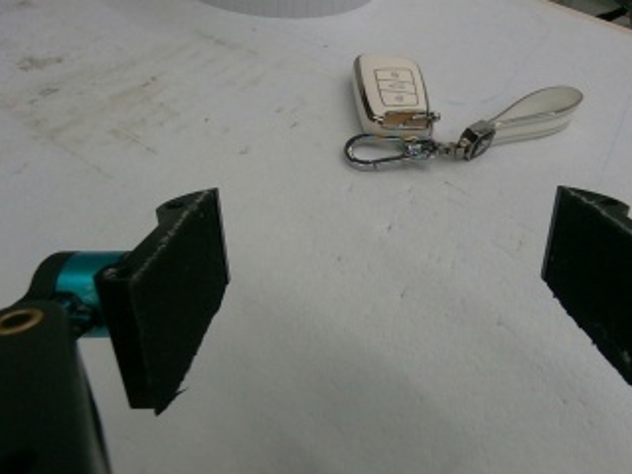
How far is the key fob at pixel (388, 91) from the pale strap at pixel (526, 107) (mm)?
75
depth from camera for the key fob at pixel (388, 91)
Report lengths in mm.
221
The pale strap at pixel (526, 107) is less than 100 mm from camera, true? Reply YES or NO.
NO
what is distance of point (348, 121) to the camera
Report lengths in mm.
230
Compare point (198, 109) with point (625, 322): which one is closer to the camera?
point (625, 322)
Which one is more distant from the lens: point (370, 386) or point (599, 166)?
point (599, 166)
